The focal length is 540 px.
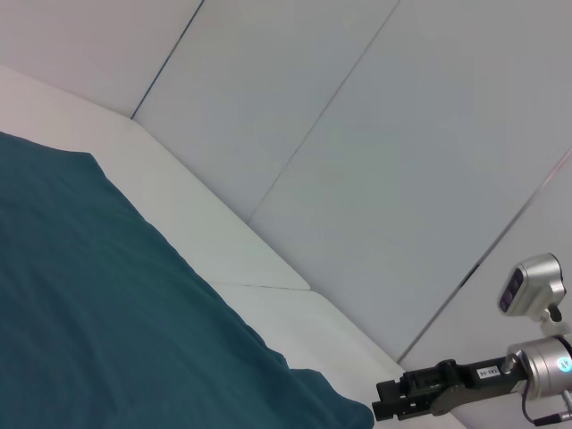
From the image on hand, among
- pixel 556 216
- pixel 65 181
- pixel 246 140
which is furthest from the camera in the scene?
pixel 246 140

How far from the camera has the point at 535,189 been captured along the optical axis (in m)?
0.799

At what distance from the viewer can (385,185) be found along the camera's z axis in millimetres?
902

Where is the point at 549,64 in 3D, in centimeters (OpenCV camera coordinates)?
(39.4, -22.4, 80.4)

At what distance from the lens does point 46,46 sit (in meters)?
0.933

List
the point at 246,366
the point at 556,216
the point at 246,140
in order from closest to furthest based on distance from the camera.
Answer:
the point at 246,366 < the point at 556,216 < the point at 246,140

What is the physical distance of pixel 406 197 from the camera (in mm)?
885

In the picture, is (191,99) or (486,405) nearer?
(486,405)

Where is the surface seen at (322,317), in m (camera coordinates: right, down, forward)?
(0.064, 0.150, 0.818)

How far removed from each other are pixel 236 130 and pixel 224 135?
0.088ft

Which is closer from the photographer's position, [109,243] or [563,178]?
[109,243]

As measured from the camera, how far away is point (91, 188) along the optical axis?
673 millimetres

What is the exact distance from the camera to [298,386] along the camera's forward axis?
0.538 m

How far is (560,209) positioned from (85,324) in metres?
0.660

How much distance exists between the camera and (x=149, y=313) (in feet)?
1.652

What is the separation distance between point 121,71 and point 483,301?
777mm

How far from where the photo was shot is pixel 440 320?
0.842m

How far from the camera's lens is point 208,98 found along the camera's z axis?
3.546 feet

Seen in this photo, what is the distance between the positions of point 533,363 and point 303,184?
0.516 meters

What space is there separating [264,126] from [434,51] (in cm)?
32.5

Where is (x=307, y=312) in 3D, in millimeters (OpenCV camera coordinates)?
(40, 139, 798)

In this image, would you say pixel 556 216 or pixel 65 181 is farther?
pixel 556 216

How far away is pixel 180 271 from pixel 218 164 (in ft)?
1.520
